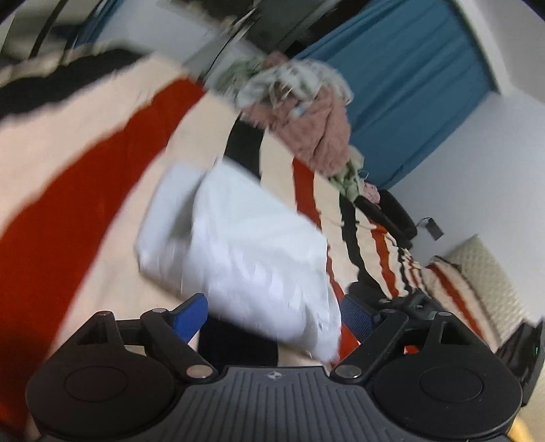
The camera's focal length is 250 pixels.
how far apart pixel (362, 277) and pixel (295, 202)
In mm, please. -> 253
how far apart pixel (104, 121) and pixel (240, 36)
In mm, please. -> 1192
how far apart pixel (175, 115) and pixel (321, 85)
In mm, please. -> 1028
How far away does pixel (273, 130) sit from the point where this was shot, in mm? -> 1181
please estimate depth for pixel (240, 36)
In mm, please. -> 1021
